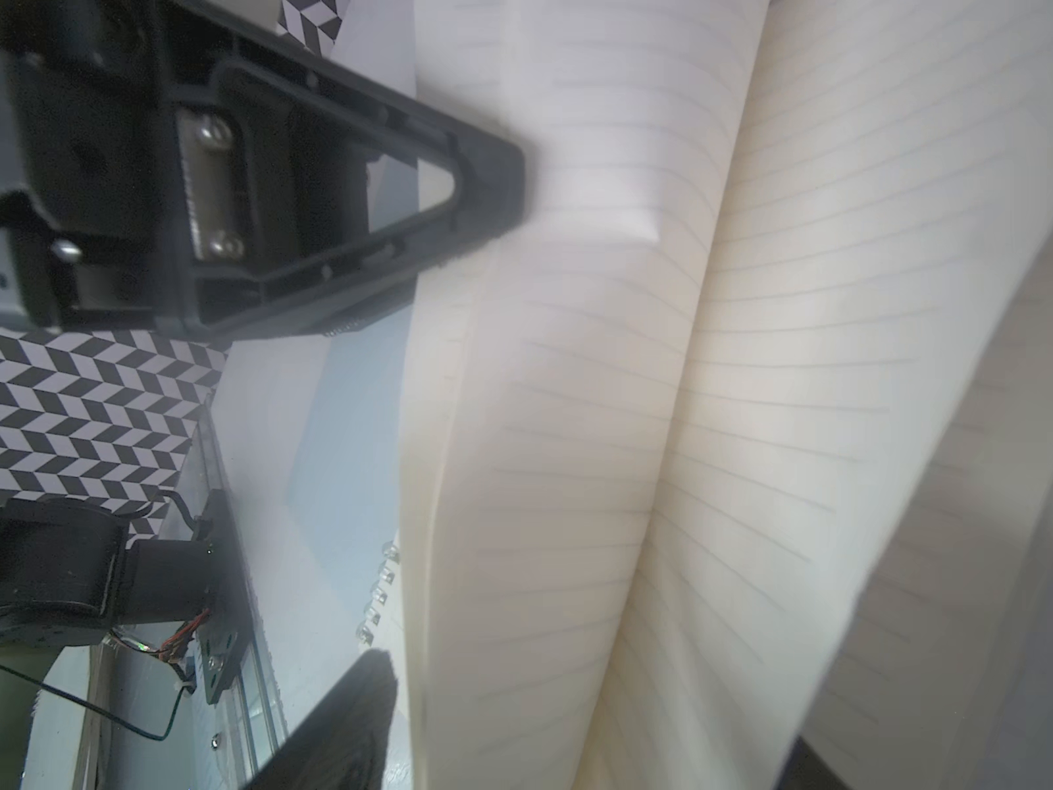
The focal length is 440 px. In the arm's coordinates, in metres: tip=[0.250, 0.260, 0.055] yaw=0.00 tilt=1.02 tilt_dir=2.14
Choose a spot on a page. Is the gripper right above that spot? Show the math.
Page: at (923, 122)
Spot straight below the gripper: (618, 635)
Error right in the picture ≈ 0.087 m
Error up in the picture ≈ 0.092 m
Picture right, in the arm's axes = (cos(yaw), sin(yaw)) = (cos(0.00), sin(0.00)) = (1.000, 0.000)
Picture up, in the arm's axes = (-sin(yaw), cos(yaw)) = (0.000, 1.000)
Move = error right · picture right + error up · picture up = 0.087 · (1.000, 0.000) + 0.092 · (0.000, 1.000) = (0.087, 0.092) m
Target = tip + move = (0.250, 0.260) + (0.087, 0.092) = (0.337, 0.352) m
Distance to move = √(0.087² + 0.092²) = 0.127 m
Lined up (within 0.02 m)? 0.127 ≥ 0.02, so no
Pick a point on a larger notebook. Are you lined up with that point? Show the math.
Larger notebook: at (730, 396)
Spot straight below the gripper: (618, 635)
Error right in the picture ≈ 0.045 m
Error up in the picture ≈ 0.053 m
Picture right, in the arm's axes = (cos(yaw), sin(yaw)) = (cos(0.00), sin(0.00)) = (1.000, 0.000)
Picture up, in the arm's axes = (-sin(yaw), cos(yaw)) = (0.000, 1.000)
Move = error right · picture right + error up · picture up = 0.045 · (1.000, 0.000) + 0.053 · (0.000, 1.000) = (0.045, 0.053) m
Target = tip + move = (0.250, 0.260) + (0.045, 0.053) = (0.295, 0.313) m
Distance to move = √(0.045² + 0.053²) = 0.070 m
Lined up (within 0.02 m)? 0.070 ≥ 0.02, so no
